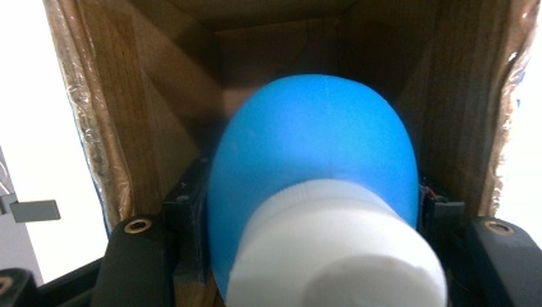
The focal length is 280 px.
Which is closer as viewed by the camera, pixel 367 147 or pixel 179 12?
pixel 367 147

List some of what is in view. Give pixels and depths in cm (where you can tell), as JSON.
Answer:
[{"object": "cardboard box", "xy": [127, 115], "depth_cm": 7.6}, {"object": "blue bottle", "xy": [312, 160], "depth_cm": 6.8}, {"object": "white cap", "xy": [332, 250]}]

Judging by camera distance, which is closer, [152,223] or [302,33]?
[152,223]

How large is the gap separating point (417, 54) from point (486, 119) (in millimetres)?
40

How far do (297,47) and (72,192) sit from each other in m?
0.247

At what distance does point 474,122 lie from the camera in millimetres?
71

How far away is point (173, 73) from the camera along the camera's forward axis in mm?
112

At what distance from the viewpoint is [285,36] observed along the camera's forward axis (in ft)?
0.685

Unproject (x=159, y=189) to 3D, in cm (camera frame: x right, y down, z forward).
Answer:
(-3.1, 1.0, 7.7)

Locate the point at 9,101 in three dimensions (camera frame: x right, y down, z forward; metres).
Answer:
(-0.231, -0.046, 0.243)

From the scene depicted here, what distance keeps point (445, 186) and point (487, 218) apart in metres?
0.012

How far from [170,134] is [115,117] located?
0.091ft

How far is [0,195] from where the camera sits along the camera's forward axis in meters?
0.267

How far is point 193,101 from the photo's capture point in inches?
5.44

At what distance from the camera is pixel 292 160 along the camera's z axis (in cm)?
6.9

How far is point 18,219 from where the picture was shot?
0.273 m

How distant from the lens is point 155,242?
0.203ft

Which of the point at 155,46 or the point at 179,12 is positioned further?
the point at 179,12
